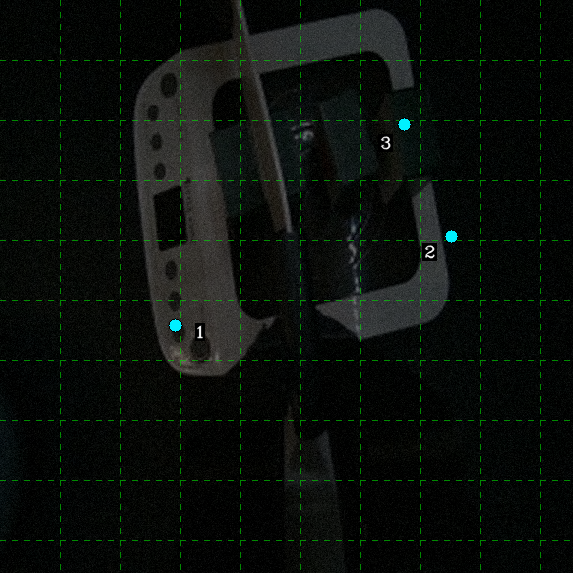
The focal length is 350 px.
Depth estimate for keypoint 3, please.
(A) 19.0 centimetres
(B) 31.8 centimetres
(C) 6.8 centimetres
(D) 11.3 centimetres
A
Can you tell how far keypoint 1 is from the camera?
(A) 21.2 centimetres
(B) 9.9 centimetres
A
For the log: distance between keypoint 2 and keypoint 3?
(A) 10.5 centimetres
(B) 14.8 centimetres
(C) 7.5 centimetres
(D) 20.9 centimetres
C
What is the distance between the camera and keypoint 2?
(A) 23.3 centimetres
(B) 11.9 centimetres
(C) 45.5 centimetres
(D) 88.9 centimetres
A
